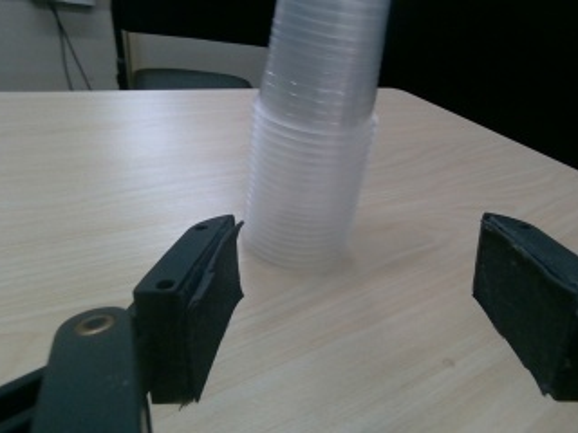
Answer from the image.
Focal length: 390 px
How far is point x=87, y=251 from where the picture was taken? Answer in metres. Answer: 0.234 metres.
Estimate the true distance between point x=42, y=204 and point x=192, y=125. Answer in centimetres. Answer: ~18.0 centimetres
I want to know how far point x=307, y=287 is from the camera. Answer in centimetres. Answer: It's about 23.0 centimetres away.
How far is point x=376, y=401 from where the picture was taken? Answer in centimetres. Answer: Looks like 17.3 centimetres.
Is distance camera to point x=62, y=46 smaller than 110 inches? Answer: Yes
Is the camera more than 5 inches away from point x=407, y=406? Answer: Yes
